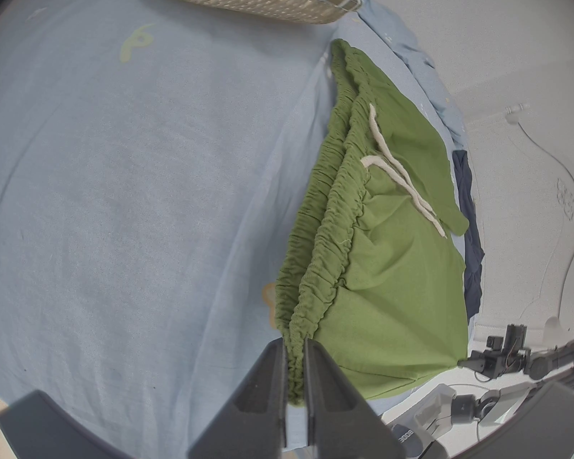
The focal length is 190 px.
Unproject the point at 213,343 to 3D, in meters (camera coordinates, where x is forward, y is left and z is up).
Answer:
(0.089, 0.042, -0.063)

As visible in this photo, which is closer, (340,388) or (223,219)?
(340,388)

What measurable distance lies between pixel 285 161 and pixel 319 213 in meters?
0.047

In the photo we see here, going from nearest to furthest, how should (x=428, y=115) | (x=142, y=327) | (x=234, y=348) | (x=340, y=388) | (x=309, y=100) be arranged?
(x=340, y=388)
(x=142, y=327)
(x=234, y=348)
(x=309, y=100)
(x=428, y=115)

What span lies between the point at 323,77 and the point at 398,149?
121mm

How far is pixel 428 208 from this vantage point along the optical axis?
22.3 centimetres

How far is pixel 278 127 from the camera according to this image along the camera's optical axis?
0.131m

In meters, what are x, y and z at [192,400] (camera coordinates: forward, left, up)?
(0.075, 0.057, -0.098)

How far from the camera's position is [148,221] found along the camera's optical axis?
8.3 centimetres

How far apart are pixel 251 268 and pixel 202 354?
57 mm

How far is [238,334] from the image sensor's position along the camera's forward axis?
0.319ft

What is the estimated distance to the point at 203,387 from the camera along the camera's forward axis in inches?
3.15

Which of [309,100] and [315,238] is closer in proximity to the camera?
[315,238]

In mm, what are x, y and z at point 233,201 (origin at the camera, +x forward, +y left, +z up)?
(107, 31, 16)

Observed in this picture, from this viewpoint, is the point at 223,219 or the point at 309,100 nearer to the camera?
the point at 223,219

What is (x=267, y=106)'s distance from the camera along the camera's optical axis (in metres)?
0.129

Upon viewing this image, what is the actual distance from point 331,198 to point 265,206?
4.2 centimetres

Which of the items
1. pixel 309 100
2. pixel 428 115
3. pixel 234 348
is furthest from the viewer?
pixel 428 115

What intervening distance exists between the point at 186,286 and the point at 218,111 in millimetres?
110

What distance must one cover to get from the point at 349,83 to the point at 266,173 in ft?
0.478

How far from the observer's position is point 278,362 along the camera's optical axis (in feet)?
0.217

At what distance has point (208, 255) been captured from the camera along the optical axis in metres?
0.096

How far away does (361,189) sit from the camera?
0.408 feet
